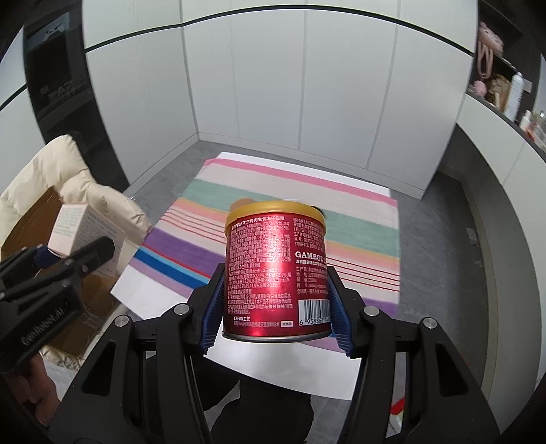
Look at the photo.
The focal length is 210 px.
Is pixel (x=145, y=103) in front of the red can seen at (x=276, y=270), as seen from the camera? No
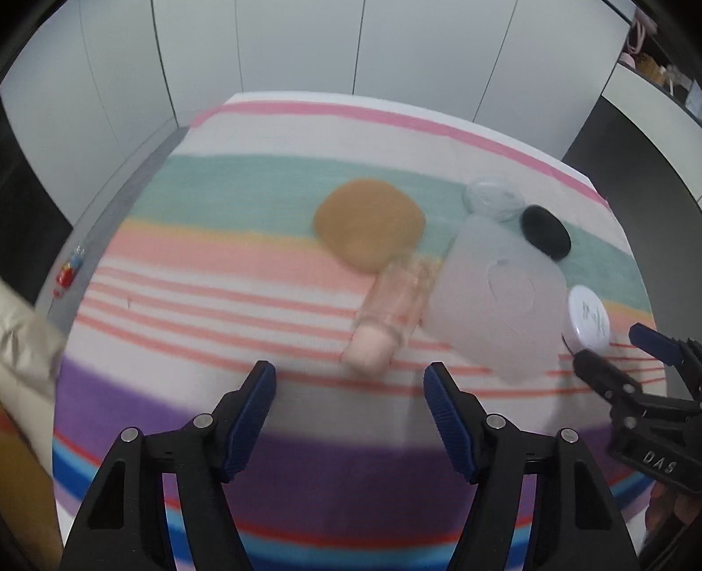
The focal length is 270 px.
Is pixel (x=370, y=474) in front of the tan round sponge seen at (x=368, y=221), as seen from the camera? Yes
